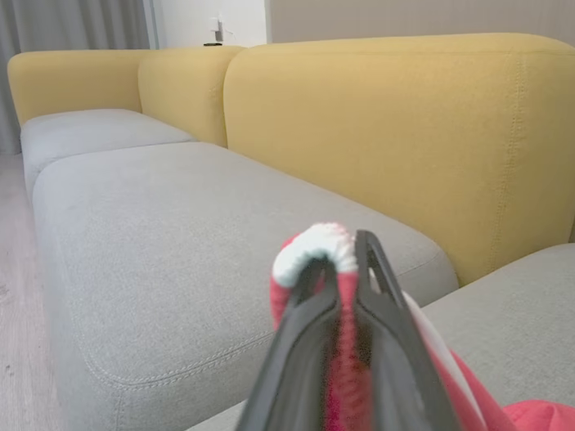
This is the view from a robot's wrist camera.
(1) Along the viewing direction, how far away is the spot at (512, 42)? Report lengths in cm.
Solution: about 60.0 cm
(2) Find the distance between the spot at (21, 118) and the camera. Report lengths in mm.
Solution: about 2383 mm
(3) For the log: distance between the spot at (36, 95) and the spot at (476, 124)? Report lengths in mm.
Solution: about 2443 mm
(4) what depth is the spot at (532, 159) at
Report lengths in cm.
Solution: about 59.1 cm
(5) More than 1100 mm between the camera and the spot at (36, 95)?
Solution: yep
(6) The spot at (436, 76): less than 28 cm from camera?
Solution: nope
